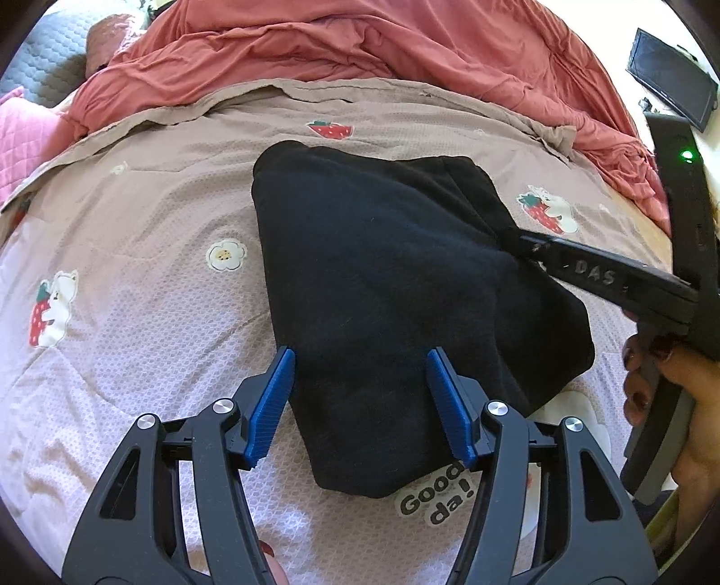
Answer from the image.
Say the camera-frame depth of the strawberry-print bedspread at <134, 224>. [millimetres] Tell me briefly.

Maybe 202 millimeters.

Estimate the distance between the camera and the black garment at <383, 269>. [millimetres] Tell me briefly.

Depth: 131 millimeters.

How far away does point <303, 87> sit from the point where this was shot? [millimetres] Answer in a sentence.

The camera is 371 millimeters from point <303, 87>.

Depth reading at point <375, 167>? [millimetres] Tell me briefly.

Depth: 195 millimeters.

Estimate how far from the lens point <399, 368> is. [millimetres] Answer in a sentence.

I'd estimate 110 millimeters.

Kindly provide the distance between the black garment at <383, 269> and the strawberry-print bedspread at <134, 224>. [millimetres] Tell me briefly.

Roughly 249 millimeters in a straight line.

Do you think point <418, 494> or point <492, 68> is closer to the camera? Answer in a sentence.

Point <418, 494> is closer.

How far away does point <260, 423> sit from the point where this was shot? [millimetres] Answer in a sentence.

It's 73 millimeters away.

